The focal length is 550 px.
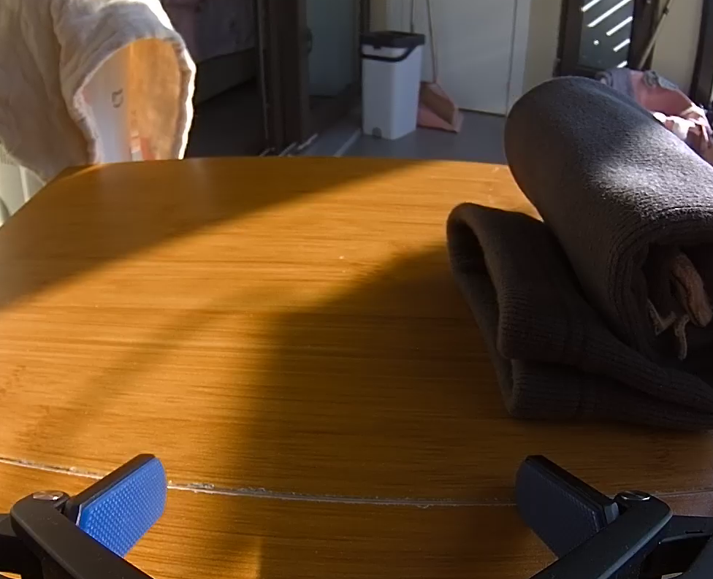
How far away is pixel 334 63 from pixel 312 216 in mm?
2124

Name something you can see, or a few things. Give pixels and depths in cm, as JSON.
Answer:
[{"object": "wooden table", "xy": [192, 317], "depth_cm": 22.0}]

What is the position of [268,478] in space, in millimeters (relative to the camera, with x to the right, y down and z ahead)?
(-26, 56, 154)

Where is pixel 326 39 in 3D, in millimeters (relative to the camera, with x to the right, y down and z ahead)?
(-121, -1061, 2140)

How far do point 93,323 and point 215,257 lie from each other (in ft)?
0.228

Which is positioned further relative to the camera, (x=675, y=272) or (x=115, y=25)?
(x=115, y=25)

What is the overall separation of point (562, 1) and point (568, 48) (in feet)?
0.732

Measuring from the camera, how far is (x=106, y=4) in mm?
323

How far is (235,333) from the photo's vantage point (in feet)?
0.697

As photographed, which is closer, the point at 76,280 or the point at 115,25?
the point at 76,280

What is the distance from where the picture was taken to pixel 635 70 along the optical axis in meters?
2.066

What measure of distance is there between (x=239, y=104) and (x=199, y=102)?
0.176 metres

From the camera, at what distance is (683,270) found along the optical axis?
0.156m

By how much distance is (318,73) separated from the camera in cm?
215.6

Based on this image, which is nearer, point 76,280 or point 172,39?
point 76,280

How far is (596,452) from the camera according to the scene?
0.163m

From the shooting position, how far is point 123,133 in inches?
16.52

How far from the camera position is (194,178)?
34.5cm
